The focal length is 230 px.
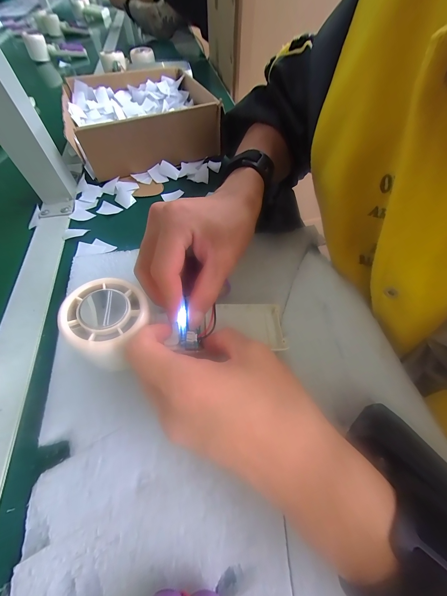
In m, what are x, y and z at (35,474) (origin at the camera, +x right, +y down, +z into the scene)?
(-0.130, 0.123, 0.157)

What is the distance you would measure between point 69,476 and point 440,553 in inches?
7.63

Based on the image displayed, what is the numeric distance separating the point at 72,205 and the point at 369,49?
1.169 ft

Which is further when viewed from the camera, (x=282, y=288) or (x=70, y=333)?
(x=282, y=288)

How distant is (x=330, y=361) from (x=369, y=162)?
6.98 inches

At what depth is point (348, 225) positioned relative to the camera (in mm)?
229

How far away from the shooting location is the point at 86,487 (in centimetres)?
14.6

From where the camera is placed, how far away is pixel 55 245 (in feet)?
0.910

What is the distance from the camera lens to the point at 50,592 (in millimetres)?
122

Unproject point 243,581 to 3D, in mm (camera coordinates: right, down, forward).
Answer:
(11, 159, 128)

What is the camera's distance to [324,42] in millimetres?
208

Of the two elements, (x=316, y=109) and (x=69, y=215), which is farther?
(x=69, y=215)

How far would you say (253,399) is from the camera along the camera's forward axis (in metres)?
0.113

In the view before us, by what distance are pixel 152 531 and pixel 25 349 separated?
18.0 cm

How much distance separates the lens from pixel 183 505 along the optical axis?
14.4 centimetres

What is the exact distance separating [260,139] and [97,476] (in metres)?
0.345

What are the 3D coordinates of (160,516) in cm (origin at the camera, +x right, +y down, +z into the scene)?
(-3.9, 13.5, 14.1)

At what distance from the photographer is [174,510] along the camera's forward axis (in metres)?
0.142

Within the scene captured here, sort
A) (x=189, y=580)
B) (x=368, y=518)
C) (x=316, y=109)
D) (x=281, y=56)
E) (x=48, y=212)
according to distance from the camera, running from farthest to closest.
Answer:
(x=48, y=212) > (x=281, y=56) > (x=316, y=109) > (x=189, y=580) > (x=368, y=518)

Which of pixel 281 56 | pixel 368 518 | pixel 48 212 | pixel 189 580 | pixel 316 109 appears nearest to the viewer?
pixel 368 518

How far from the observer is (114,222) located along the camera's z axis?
0.296 meters

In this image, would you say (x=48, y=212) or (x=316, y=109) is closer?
(x=316, y=109)

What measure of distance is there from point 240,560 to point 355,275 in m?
0.244
